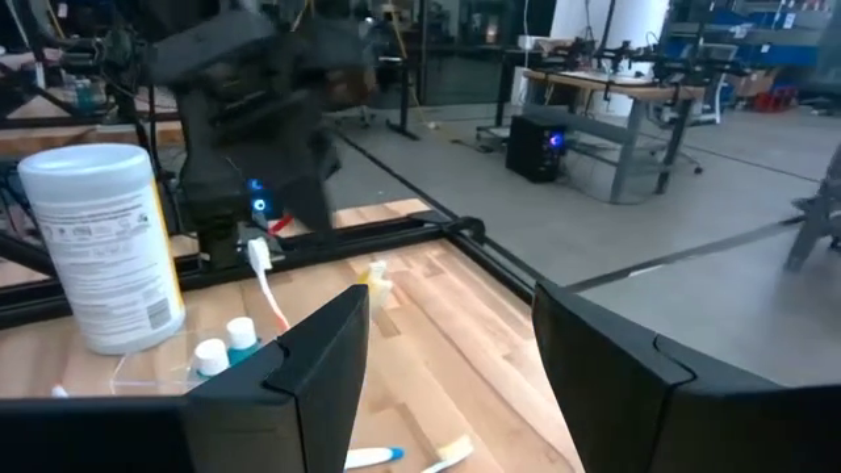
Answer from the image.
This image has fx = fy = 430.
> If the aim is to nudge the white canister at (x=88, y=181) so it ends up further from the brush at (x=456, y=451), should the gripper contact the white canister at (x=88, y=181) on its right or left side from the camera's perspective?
Right
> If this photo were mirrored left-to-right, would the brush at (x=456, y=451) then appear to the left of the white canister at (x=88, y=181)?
Yes
